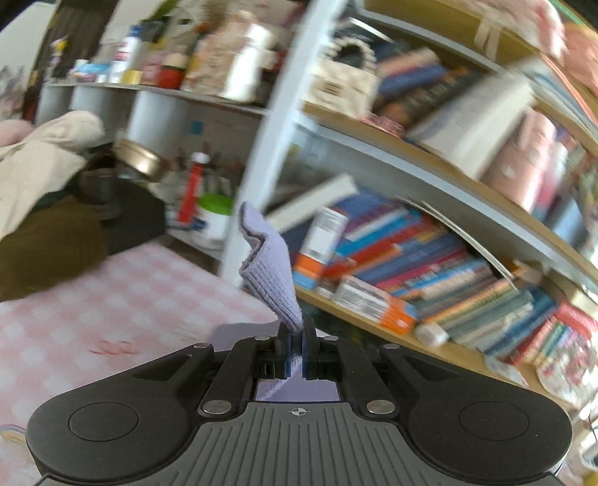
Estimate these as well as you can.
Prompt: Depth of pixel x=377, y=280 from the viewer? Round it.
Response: Around 50 cm.

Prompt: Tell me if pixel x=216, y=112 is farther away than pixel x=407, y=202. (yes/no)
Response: yes

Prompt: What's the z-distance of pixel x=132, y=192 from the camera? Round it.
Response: 48 cm, roughly.

